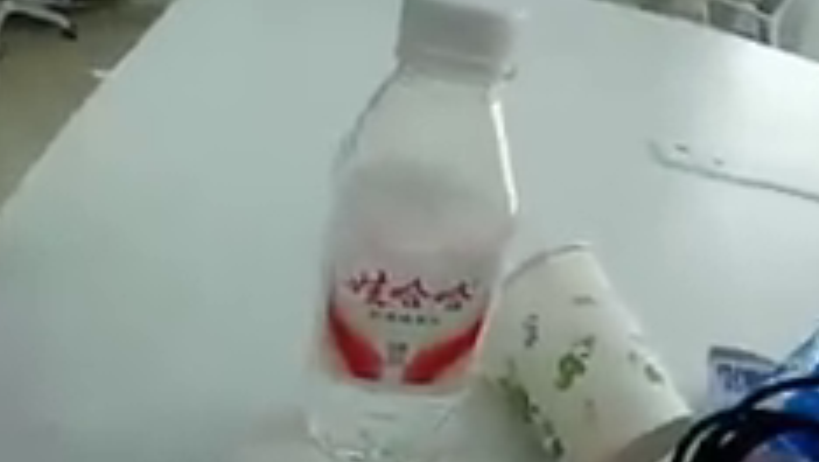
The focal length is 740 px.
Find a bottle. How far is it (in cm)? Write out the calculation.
Position in the image: (425, 173)
Edge pixels: (326, 234), (503, 259)
Apparent span = sqrt((503 - 326)**2 + (259 - 234)**2) = 179 px
Actual span ~ 4.9 cm
Distance = focal length * actual span / apparent span = 740 * 4.9 / 179 = 20.3 cm
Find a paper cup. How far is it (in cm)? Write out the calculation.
Position in the image: (572, 355)
Edge pixels: (521, 406), (639, 332)
Apparent span = sqrt((639 - 521)**2 + (406 - 332)**2) = 139 px
Actual span ~ 5.2 cm
Distance = focal length * actual span / apparent span = 740 * 5.2 / 139 = 27.7 cm
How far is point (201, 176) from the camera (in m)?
0.420
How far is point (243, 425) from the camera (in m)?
0.280
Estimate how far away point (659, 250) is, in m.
0.457
